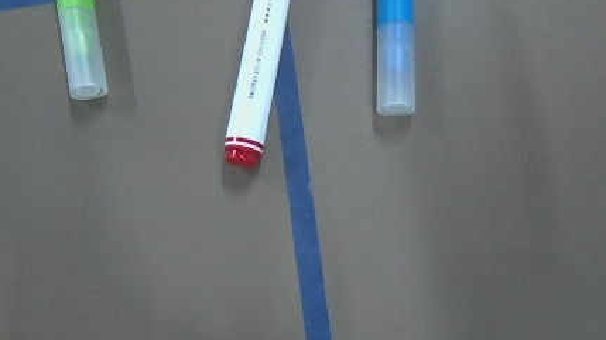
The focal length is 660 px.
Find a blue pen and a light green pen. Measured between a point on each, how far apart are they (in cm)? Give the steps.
Blue pen: at (396, 78), depth ≈ 26.1 cm
Light green pen: at (82, 50), depth ≈ 26.9 cm
Offset across the image ≈ 12.8 cm
Depth offset = 26.9 - 26.1 = 0.8 cm
Total distance = sqrt(offset across the image^2 + depth offset^2) = sqrt(12.8^2 + 0.8^2) = 12.8 cm
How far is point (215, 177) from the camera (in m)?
0.269
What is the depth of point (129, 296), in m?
0.262
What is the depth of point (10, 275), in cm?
26.5
